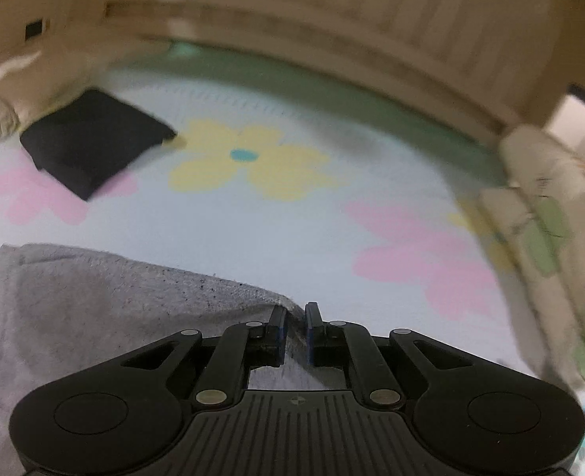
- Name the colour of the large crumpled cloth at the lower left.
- The large crumpled cloth is grey.
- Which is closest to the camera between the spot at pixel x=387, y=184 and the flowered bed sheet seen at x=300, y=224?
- The flowered bed sheet seen at x=300, y=224
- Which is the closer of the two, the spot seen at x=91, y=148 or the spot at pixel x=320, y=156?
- The spot seen at x=91, y=148
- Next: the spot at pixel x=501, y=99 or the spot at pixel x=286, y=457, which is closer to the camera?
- The spot at pixel x=286, y=457
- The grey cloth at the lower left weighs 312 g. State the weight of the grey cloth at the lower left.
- 312 g
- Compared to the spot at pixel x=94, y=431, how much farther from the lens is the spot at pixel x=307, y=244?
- Approx. 327 mm
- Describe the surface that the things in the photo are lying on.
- They are lying on a pale fabric sheet printed with large flowers.
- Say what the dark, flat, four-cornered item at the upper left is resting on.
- The flower-print sheet
